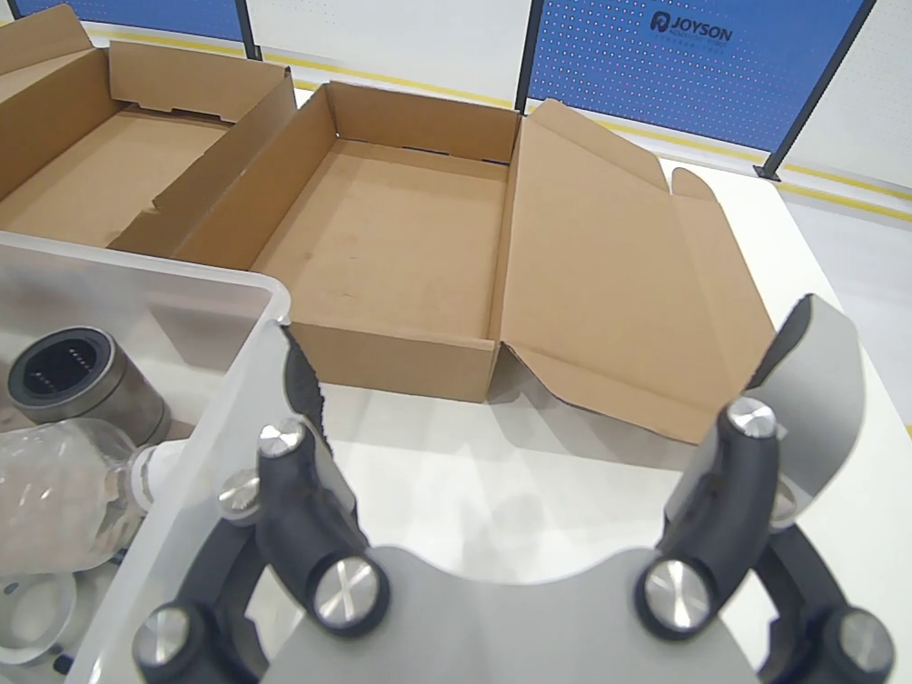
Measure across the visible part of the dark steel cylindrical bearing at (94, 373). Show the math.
Real span ≈ 4.5 cm
Edge pixels: (86, 418), (102, 330)
Span in pixels = √((102 − 86)² + (418 − 330)²) = 89 px
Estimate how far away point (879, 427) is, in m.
0.353
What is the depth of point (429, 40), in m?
2.196
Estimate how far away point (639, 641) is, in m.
0.053
